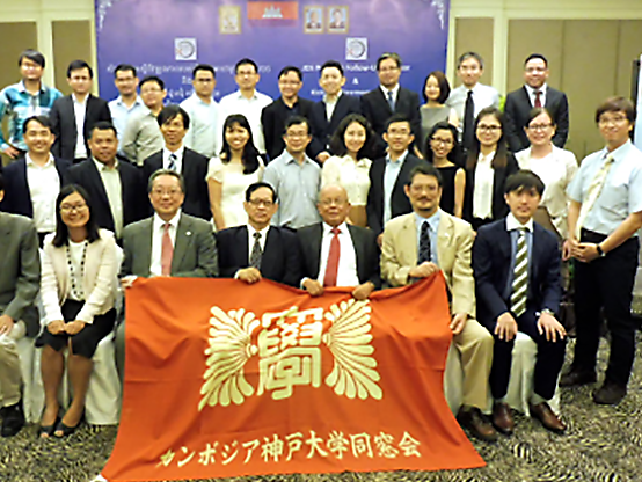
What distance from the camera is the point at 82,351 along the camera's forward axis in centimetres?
287

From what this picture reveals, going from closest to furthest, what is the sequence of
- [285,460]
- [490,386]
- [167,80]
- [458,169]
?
[285,460] → [490,386] → [458,169] → [167,80]

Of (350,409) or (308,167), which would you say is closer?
(350,409)

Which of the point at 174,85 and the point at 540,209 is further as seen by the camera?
the point at 174,85

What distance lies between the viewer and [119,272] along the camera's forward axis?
312 centimetres

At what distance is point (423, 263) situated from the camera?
308 cm

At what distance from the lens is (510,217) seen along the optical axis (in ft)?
10.1

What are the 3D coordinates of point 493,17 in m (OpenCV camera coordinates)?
(2.10, -2.72, 6.98)

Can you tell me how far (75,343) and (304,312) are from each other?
115 cm

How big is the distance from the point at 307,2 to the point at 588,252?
15.4 feet

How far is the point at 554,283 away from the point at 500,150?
3.38 feet

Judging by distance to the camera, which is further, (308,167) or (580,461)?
(308,167)

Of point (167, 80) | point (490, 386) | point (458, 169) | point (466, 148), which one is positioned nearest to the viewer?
point (490, 386)

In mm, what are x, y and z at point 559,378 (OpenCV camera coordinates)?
(1332, 768, 3244)

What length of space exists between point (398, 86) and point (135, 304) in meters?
2.77

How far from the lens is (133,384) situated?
267cm

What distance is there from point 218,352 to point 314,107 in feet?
7.95

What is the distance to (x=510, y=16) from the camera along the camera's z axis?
7.10 metres

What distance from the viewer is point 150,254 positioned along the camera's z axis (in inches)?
121

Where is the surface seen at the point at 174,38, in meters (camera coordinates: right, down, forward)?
(-1.70, -2.35, 6.58)

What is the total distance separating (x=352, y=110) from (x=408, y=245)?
1.67 m

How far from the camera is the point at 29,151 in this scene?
360 centimetres

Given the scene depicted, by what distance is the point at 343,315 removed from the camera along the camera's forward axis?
2.88 metres
